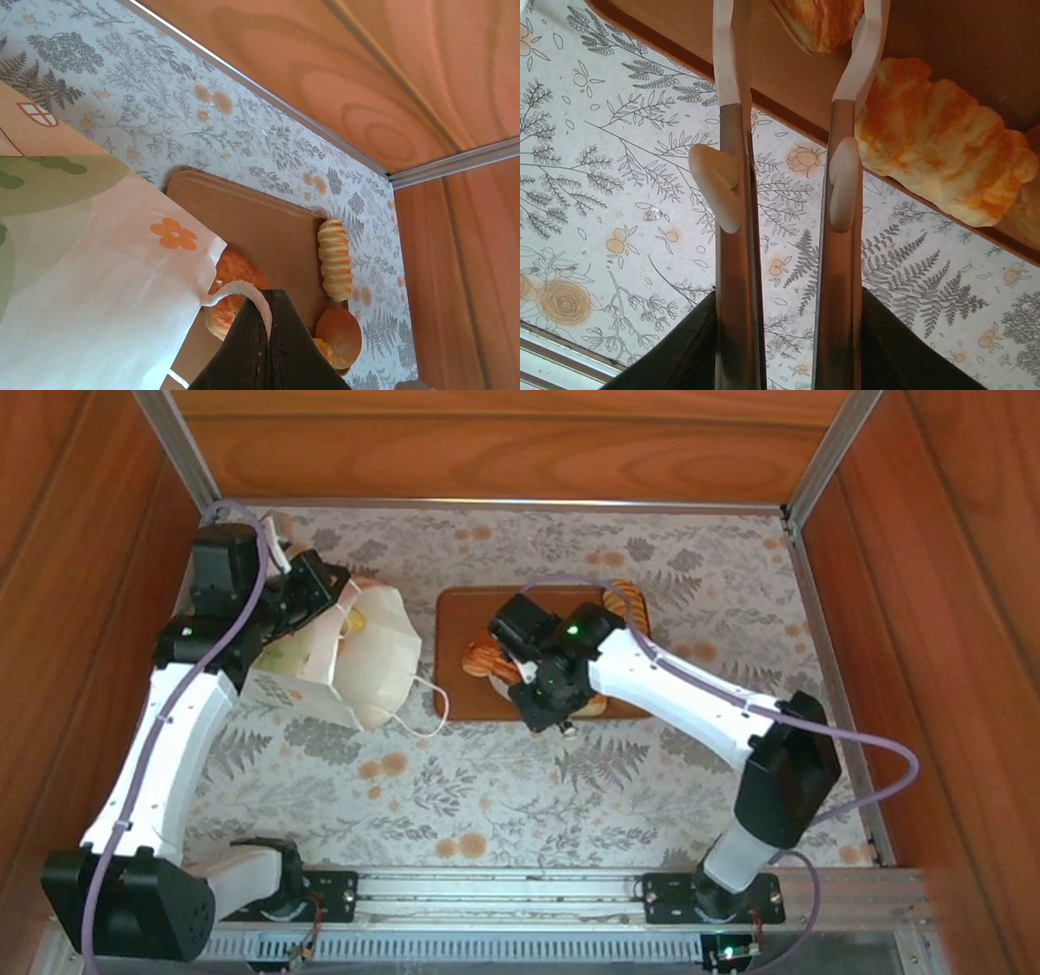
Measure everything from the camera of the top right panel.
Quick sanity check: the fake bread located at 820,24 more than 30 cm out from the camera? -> no
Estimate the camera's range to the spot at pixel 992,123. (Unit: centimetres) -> 16.3 cm
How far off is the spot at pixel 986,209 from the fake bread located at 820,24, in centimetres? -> 13.2 cm
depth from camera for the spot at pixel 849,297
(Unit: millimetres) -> 76 mm
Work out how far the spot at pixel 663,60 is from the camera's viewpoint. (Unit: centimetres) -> 19.3 cm
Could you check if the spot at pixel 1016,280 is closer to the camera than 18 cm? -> no
